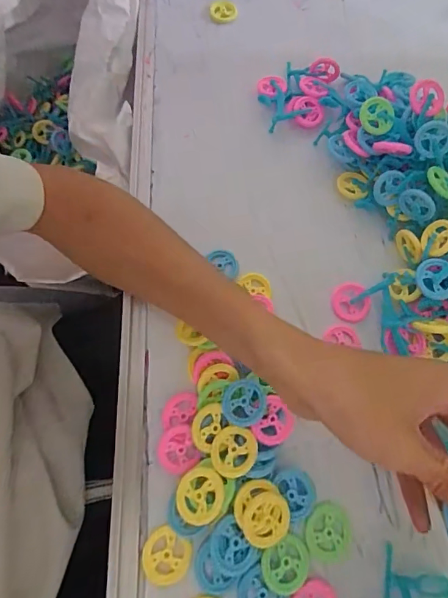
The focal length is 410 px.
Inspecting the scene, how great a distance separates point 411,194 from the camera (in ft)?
0.975

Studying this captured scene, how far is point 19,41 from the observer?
50.9 cm

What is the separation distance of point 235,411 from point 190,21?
0.394 metres

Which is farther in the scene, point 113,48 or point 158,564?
point 113,48

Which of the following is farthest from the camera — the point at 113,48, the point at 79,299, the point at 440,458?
the point at 79,299

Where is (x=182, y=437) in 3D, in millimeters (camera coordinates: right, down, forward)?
(-25, 89, 309)

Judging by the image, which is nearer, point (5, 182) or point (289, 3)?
point (5, 182)

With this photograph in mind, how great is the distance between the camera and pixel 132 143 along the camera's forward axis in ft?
1.228

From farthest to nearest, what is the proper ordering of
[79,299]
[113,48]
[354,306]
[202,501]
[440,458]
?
[79,299]
[113,48]
[354,306]
[202,501]
[440,458]

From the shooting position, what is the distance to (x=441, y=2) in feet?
1.310

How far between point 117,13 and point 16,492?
0.446 m

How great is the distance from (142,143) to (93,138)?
4.7 cm

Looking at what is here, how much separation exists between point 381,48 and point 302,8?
0.101 metres

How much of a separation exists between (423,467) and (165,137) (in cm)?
33.0

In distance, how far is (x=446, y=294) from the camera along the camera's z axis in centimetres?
28.5

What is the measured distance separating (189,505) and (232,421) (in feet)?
0.170

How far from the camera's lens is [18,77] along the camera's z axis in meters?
0.550

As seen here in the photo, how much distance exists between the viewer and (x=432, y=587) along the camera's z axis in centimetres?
28.0

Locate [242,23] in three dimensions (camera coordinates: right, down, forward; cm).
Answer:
(1.9, -30.4, 40.8)

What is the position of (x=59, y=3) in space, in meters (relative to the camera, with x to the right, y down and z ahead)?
(-0.198, -0.358, 0.474)

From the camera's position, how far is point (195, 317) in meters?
0.269

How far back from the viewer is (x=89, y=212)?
29.1 centimetres
